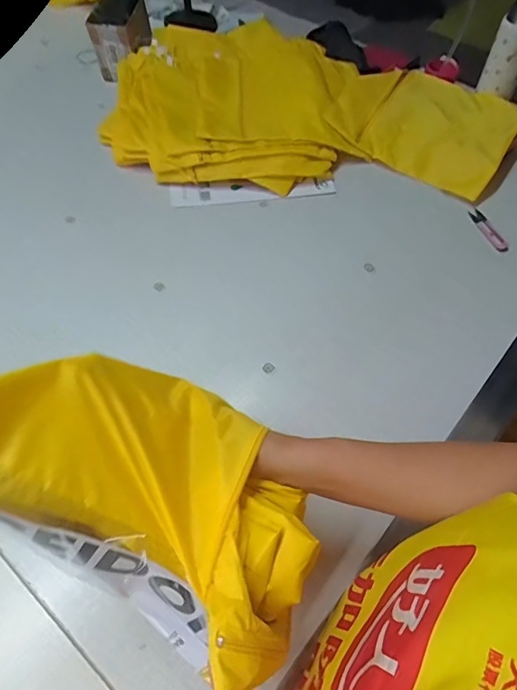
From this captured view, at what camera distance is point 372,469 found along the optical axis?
344mm

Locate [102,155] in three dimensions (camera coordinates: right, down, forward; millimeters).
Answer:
(-284, -346, 833)

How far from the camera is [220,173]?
75.8 centimetres

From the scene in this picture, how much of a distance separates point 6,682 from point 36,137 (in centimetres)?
89.9

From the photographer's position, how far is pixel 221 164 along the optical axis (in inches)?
29.57

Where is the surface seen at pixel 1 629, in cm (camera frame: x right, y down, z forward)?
(-25.6, 28.6, 42.6)

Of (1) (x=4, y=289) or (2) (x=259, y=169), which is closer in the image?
(1) (x=4, y=289)

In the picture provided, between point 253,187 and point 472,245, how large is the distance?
0.39 metres

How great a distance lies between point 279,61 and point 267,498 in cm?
88.4

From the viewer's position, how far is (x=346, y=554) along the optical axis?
17.83 inches

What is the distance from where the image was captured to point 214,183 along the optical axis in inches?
31.21

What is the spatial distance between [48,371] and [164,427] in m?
0.10

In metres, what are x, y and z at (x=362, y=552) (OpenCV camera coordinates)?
(0.116, 0.231, 0.453)

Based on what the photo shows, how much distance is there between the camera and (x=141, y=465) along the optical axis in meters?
0.32

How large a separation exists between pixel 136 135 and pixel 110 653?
779mm

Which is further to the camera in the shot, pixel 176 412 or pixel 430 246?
pixel 430 246

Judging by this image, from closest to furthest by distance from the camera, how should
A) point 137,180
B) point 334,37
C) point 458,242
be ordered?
point 458,242, point 137,180, point 334,37

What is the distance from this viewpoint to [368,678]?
225 millimetres

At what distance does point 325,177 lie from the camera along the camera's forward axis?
0.79m

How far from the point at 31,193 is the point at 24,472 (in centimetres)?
67.5

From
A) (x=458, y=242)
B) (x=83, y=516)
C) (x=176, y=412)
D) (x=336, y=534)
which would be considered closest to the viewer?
(x=83, y=516)

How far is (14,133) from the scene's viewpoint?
90.8 cm

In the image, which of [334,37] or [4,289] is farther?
[334,37]
